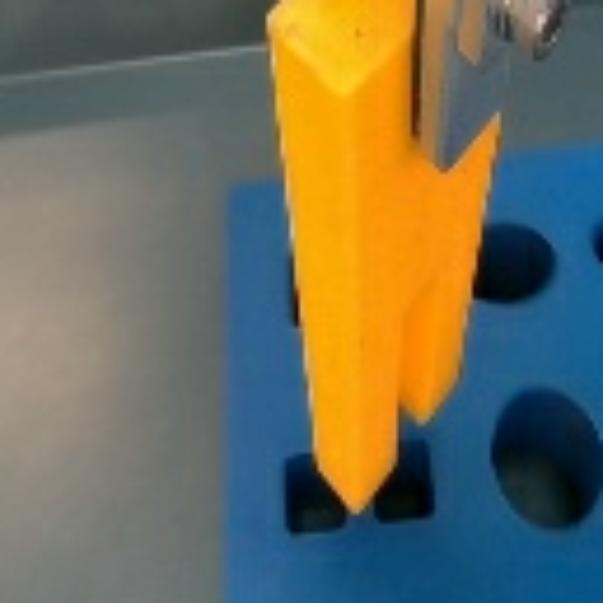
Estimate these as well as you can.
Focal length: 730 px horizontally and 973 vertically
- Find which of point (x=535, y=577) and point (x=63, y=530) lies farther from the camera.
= point (x=63, y=530)
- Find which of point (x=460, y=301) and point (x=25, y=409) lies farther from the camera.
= point (x=25, y=409)
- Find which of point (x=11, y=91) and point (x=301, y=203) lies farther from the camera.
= point (x=11, y=91)
